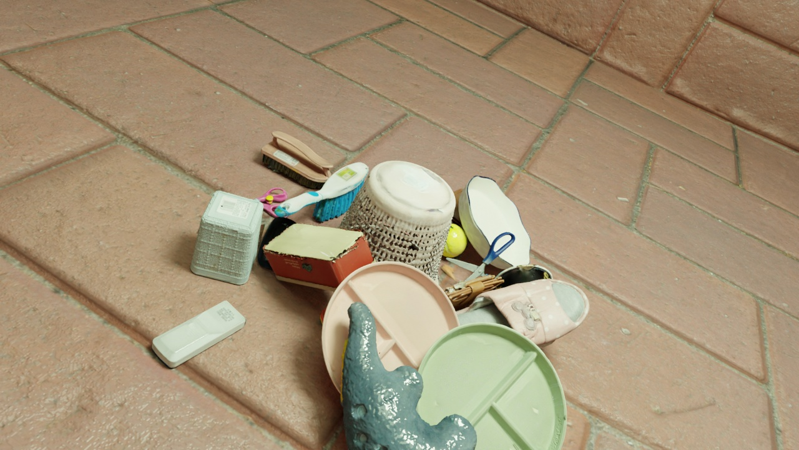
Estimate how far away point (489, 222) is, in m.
1.129
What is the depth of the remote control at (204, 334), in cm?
79.5
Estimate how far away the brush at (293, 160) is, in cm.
114.8
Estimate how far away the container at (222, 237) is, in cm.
89.4
